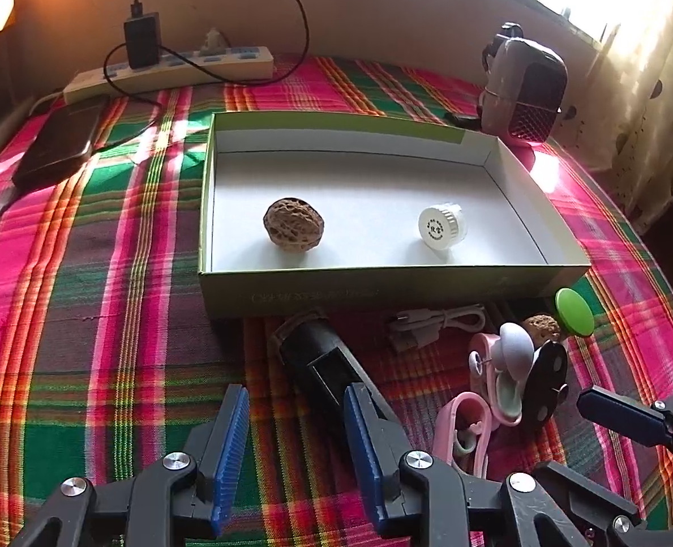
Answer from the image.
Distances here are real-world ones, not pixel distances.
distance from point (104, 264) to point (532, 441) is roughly 25.4 centimetres
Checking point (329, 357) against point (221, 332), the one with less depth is point (329, 357).
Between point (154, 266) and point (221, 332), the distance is 5.7 centimetres.
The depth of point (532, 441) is 14.7 centimetres.
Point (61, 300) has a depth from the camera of 14.7 centimetres.
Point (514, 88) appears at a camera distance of 29.8 centimetres.
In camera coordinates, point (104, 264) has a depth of 16.6 centimetres.
